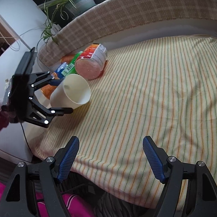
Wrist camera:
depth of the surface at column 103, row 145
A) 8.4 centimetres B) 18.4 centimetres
B
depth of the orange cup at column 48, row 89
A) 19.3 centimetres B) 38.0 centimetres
B
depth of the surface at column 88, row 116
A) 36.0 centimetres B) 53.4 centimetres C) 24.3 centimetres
C
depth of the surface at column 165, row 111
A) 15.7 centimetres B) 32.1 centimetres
A
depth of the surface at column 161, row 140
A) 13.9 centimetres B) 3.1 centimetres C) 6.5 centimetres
A
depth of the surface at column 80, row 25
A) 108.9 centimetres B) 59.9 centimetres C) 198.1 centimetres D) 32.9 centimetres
D
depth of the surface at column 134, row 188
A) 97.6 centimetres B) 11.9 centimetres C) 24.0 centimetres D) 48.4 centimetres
B
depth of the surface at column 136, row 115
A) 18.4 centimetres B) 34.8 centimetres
A
